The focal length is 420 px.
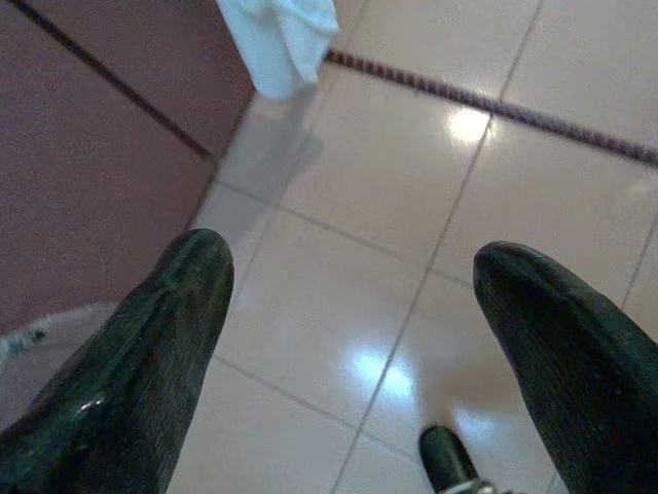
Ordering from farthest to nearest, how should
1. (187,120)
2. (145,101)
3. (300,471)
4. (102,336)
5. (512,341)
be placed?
(300,471) → (187,120) → (145,101) → (512,341) → (102,336)

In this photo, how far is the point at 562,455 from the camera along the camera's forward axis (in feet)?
0.23

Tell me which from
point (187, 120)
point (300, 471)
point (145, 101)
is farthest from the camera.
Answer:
point (300, 471)

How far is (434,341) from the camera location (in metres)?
0.69

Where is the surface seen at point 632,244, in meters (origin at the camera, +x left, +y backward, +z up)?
(-0.459, -0.636, 0.001)

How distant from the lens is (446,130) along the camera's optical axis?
71.7cm

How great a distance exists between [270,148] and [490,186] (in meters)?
0.41

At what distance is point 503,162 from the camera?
2.265ft

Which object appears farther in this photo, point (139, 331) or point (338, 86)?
point (338, 86)

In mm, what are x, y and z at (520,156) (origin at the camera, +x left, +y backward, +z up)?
(-308, -685, 146)

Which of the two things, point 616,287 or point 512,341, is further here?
point 616,287

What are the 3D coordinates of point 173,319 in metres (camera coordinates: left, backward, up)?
(0.027, -0.070, -0.013)

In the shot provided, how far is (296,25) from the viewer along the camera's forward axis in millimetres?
595

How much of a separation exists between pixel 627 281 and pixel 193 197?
72.4 cm

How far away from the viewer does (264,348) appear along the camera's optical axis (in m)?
0.76

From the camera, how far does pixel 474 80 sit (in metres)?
0.71

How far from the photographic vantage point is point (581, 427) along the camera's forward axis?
67 millimetres

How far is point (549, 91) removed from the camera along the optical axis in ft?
2.24

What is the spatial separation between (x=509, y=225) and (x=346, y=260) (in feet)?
0.91

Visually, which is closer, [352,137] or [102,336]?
[102,336]

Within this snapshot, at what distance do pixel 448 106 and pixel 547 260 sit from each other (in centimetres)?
69.8

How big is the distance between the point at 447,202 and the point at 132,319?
0.68 m

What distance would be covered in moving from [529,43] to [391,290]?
478mm
